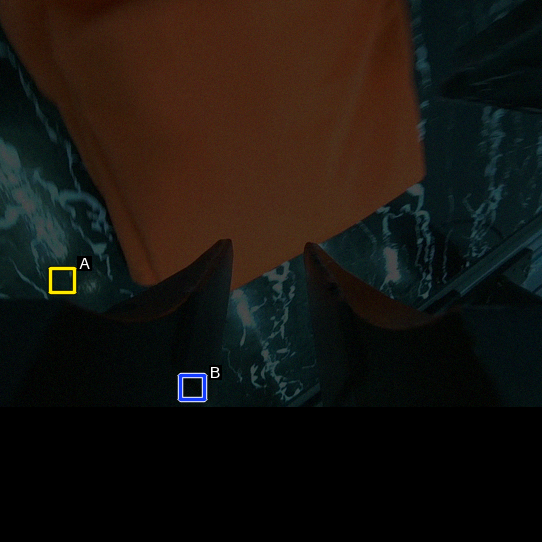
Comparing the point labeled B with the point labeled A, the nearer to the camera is the point labeled B.
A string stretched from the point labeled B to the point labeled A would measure 16.7 centimeters.
